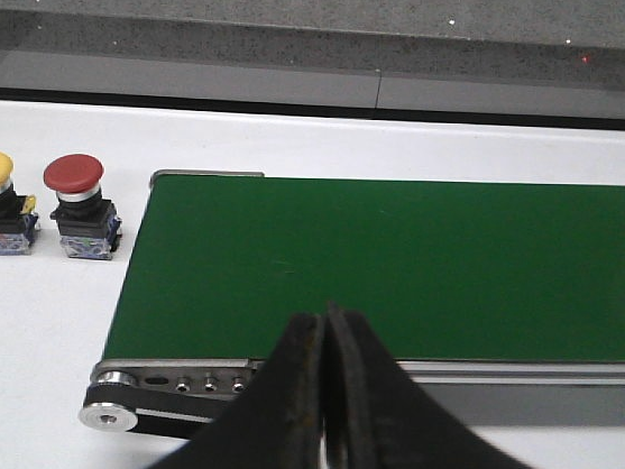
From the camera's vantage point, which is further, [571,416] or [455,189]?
[455,189]

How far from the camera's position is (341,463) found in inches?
3.76

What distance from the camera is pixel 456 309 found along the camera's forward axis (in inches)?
12.72

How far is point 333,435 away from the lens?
0.105 metres

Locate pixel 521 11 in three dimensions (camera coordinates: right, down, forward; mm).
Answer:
(212, -226, 555)

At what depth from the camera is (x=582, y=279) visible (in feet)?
1.127

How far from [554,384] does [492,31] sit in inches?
13.68

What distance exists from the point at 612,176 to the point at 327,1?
32.8cm

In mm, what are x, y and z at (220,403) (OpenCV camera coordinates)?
(-47, 87, 288)

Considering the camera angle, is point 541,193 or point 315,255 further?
point 541,193

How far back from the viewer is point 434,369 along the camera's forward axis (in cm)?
29.8

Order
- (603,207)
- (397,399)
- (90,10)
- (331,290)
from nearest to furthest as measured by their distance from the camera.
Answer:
(397,399), (331,290), (603,207), (90,10)

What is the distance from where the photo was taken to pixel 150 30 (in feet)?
1.690

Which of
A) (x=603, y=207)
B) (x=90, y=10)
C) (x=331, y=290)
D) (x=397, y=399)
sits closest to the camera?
(x=397, y=399)

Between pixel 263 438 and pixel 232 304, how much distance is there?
0.252m

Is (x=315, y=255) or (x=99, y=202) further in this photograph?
(x=99, y=202)

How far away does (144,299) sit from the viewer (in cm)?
32.0

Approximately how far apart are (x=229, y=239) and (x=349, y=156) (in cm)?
21.5

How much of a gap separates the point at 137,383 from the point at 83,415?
0.029 metres

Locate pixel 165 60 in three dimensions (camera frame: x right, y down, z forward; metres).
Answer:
(-0.143, -0.170, 0.539)

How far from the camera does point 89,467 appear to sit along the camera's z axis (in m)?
0.316

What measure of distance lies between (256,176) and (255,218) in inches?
1.65

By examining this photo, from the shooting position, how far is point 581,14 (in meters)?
0.558
